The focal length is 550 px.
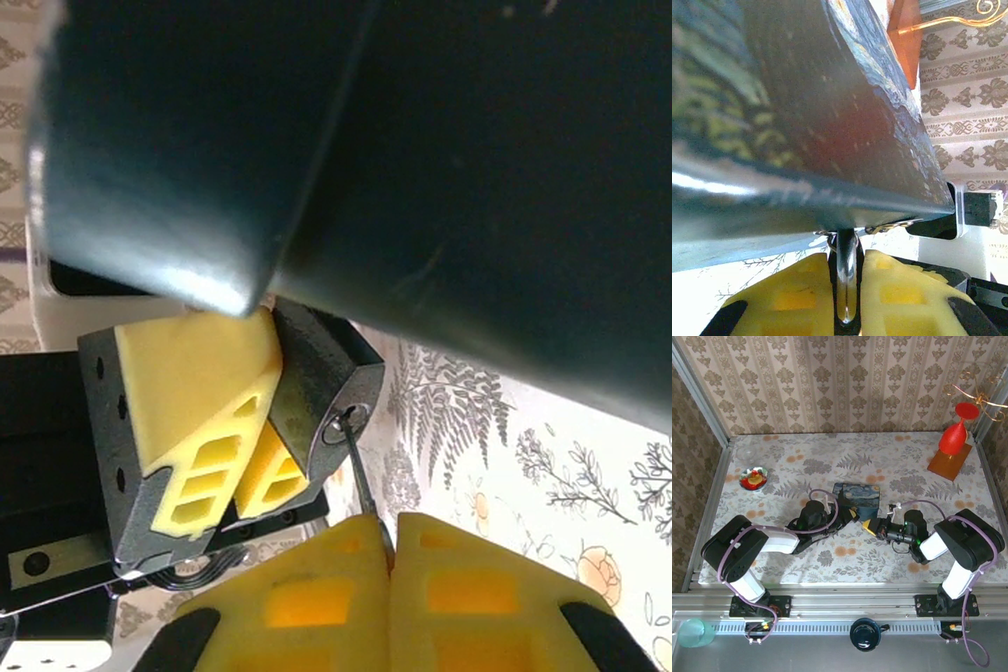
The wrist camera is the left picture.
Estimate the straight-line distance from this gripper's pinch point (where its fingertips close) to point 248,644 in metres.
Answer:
0.04

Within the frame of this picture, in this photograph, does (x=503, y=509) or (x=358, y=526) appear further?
(x=503, y=509)

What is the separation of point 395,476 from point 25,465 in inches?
8.64

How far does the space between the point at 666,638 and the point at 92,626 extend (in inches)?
9.24

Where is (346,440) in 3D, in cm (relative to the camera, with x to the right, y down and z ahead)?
(0.2, 2.2, 11.5)

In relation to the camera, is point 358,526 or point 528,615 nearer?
point 528,615

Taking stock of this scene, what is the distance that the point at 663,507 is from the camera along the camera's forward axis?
0.12 m

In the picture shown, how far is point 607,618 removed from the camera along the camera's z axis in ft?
0.19

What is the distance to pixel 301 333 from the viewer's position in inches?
4.36

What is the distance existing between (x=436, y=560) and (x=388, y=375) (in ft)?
0.90

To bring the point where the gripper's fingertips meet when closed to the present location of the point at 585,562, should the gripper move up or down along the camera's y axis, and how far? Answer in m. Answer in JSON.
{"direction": "down", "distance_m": 0.029}

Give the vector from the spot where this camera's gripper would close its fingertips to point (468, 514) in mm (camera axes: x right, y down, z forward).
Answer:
(47, 41, 136)

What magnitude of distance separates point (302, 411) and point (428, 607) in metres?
0.05

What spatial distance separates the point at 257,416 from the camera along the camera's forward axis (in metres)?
0.12

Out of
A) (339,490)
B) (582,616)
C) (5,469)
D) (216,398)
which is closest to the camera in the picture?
(582,616)

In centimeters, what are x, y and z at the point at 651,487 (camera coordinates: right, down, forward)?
(7.6, 3.7, 12.5)

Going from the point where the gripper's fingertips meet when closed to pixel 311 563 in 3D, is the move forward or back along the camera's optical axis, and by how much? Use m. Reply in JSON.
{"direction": "back", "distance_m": 0.018}

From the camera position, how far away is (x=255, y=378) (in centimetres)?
11.3

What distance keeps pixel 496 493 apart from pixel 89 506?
138 millimetres

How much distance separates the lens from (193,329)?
0.12 metres

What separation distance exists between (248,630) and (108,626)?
23.8cm

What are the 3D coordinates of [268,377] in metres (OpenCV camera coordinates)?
(-0.014, 0.008, 0.113)

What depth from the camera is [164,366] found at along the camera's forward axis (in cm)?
11.9

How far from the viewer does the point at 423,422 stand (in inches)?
11.11

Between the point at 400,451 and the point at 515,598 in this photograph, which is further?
the point at 400,451

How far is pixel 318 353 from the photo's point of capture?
107mm

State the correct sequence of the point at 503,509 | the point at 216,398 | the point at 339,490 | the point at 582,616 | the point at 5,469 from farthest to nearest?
the point at 339,490, the point at 503,509, the point at 5,469, the point at 216,398, the point at 582,616
